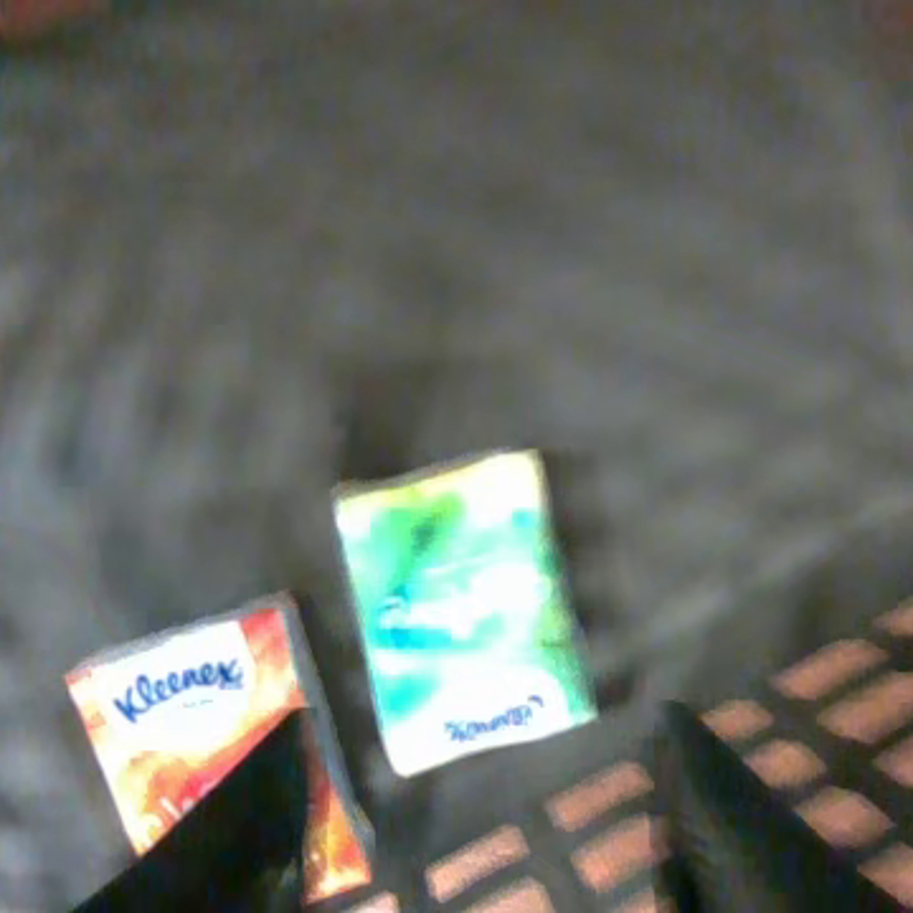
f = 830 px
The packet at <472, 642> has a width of 5.6 cm.
